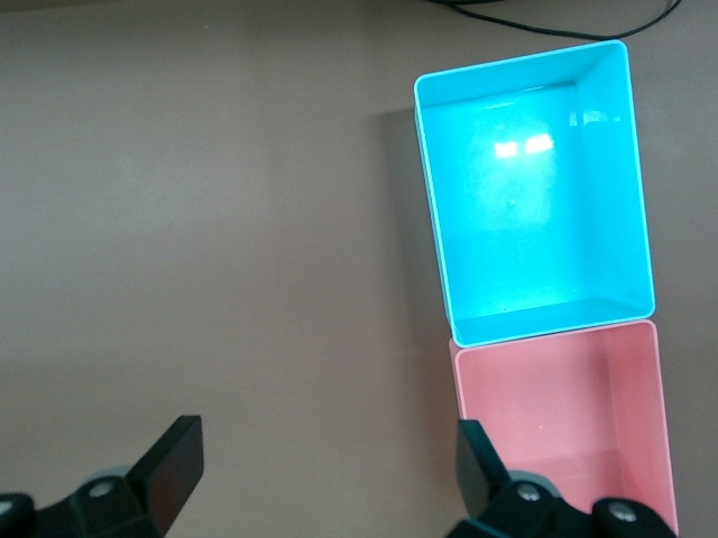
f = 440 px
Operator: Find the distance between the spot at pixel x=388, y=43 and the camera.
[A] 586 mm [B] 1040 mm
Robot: A
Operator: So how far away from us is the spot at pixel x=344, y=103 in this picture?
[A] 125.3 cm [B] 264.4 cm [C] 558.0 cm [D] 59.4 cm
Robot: D
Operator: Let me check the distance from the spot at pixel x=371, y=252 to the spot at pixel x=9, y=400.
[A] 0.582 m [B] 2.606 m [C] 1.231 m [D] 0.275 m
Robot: A
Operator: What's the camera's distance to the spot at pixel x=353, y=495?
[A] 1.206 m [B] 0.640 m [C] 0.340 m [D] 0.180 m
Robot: B
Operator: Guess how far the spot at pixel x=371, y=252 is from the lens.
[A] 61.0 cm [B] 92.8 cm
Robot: A
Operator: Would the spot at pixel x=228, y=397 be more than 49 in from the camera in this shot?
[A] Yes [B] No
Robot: B
